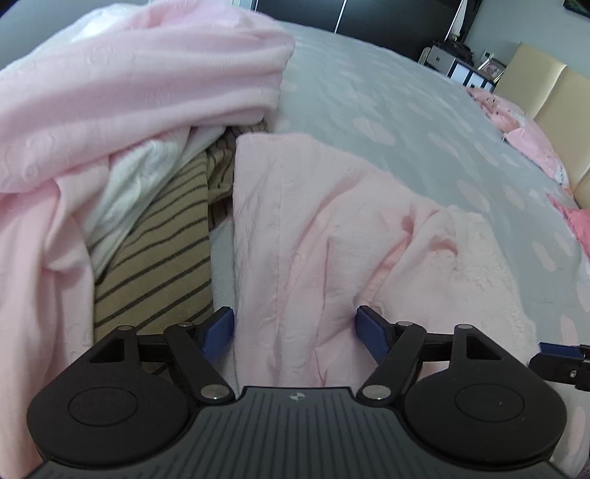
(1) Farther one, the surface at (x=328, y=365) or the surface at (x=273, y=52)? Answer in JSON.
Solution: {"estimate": "surface at (x=273, y=52)"}
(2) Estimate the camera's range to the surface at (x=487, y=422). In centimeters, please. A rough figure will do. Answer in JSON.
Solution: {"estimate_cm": 4}
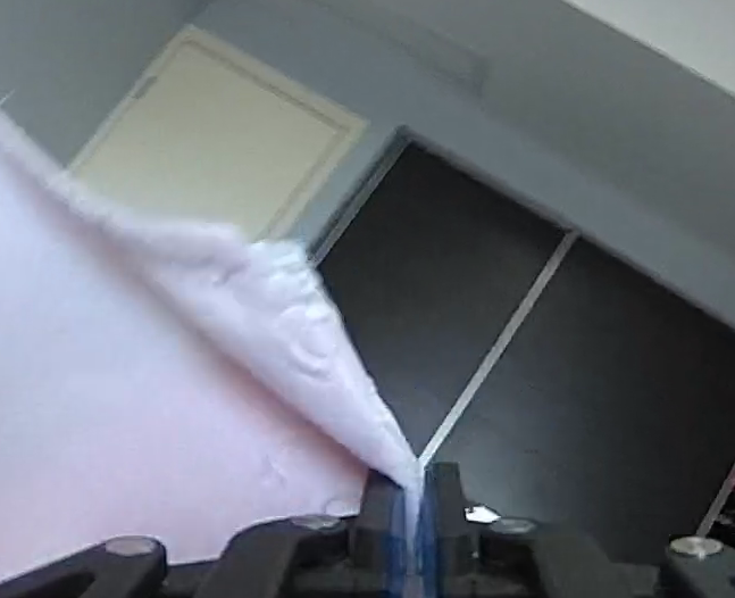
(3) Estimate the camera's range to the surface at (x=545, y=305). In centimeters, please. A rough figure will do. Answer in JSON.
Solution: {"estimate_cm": 280}
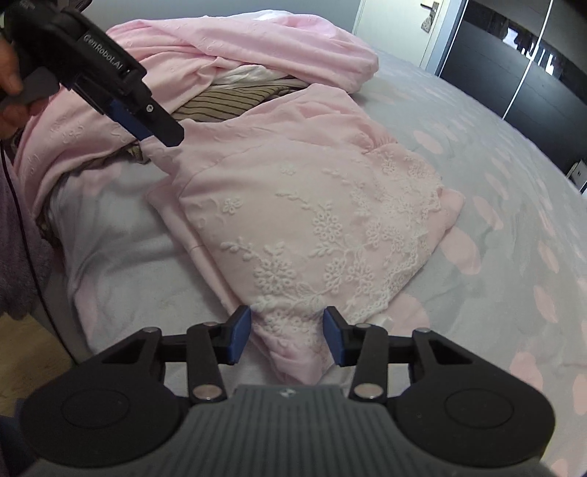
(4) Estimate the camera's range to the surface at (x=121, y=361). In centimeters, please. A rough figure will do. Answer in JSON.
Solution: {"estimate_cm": 7}
